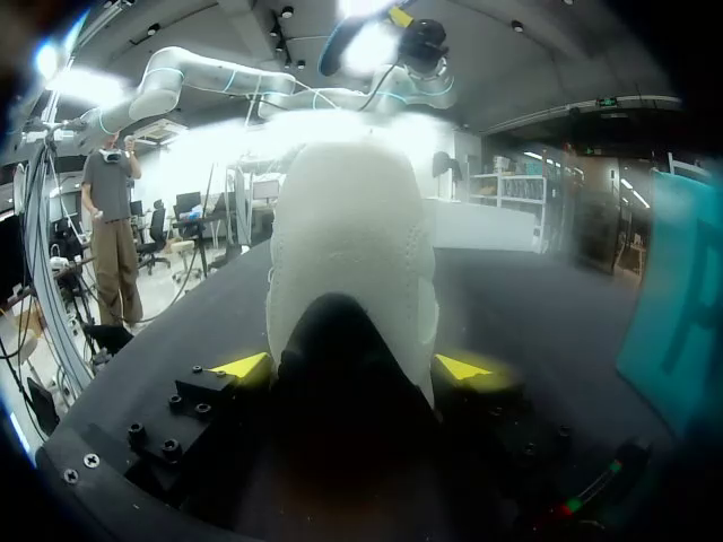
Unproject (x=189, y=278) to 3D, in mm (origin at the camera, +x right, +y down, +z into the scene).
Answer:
(-2025, 52, 2435)

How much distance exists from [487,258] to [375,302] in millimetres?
397

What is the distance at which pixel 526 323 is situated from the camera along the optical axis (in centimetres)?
17.4

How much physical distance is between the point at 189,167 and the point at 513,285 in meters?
5.377

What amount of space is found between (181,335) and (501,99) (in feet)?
15.974

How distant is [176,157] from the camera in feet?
11.462

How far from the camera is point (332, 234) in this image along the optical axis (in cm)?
8.5

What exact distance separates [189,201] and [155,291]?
2760 mm

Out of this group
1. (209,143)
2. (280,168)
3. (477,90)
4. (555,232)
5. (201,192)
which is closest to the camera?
(280,168)

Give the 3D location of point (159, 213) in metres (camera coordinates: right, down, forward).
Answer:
(-3.091, -0.959, 2.782)

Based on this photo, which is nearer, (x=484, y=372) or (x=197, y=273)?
(x=484, y=372)

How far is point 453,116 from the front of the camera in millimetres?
4086

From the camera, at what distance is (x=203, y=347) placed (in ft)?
0.484

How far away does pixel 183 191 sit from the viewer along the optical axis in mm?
3805

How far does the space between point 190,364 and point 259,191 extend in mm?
4723

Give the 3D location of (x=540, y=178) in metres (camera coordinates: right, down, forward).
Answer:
(2.674, -1.362, 2.427)

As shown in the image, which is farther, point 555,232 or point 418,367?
point 555,232

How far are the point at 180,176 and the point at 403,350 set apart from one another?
17.914ft

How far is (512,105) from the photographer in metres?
2.660

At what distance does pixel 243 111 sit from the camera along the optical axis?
343.7 cm

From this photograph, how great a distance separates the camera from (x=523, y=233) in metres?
0.476

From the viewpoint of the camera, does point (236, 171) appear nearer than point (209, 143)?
Yes

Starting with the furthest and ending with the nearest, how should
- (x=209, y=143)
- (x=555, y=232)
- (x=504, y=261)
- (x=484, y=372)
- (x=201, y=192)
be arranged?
1. (x=201, y=192)
2. (x=209, y=143)
3. (x=555, y=232)
4. (x=504, y=261)
5. (x=484, y=372)
